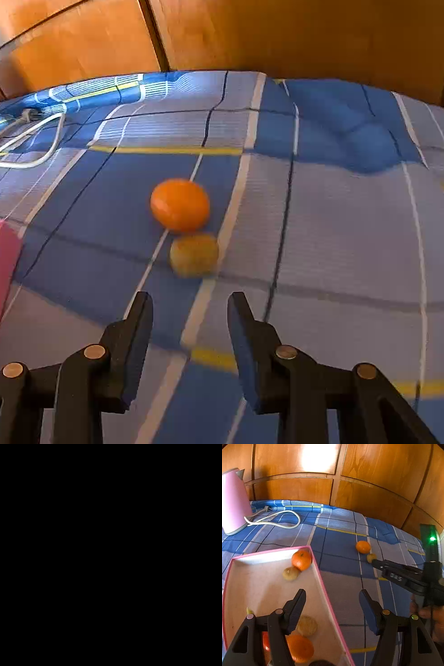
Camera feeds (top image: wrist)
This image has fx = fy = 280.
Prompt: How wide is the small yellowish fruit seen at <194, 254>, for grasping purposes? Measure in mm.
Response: Measured across, the small yellowish fruit seen at <194, 254> comes to 28mm.

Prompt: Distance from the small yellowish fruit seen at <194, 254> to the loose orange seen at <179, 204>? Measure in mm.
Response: The loose orange seen at <179, 204> and the small yellowish fruit seen at <194, 254> sit about 35mm from each other.

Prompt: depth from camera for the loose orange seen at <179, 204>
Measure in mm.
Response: In this image, the depth of the loose orange seen at <179, 204> is roughly 168mm.

